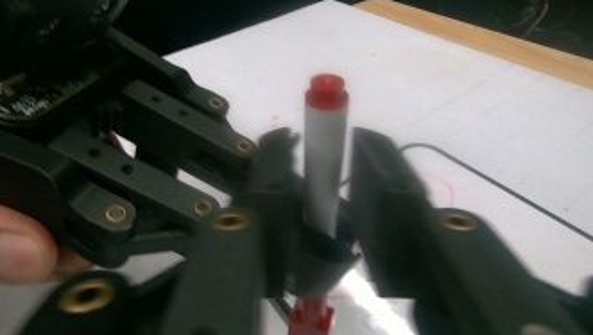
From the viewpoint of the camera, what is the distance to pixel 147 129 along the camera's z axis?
140 millimetres

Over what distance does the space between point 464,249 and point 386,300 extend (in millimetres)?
145

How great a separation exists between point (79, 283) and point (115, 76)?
96mm

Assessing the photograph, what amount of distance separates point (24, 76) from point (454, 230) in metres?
0.122

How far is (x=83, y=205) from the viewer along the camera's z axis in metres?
0.107

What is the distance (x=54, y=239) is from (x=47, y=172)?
0.024m

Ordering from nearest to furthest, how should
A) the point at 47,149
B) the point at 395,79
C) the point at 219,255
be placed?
the point at 219,255, the point at 47,149, the point at 395,79

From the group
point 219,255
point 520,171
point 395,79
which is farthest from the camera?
point 395,79

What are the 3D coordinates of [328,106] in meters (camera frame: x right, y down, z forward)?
(0.007, -0.014, 0.087)

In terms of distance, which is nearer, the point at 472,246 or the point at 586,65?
the point at 472,246

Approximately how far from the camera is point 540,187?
25.4 cm

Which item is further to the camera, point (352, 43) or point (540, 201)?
point (352, 43)

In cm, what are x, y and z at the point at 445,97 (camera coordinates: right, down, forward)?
(12.9, -6.1, 33.7)

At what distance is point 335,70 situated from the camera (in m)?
0.381

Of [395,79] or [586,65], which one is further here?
[586,65]

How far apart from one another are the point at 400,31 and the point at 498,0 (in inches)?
50.67

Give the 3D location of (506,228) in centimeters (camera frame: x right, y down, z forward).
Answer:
(12.0, 3.5, 22.6)

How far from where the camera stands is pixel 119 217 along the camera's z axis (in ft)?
0.360

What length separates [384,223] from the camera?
0.252ft

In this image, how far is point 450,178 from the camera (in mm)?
259

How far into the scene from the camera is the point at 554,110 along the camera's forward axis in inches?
12.44

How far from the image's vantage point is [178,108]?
141 millimetres

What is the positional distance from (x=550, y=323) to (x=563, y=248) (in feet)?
0.659
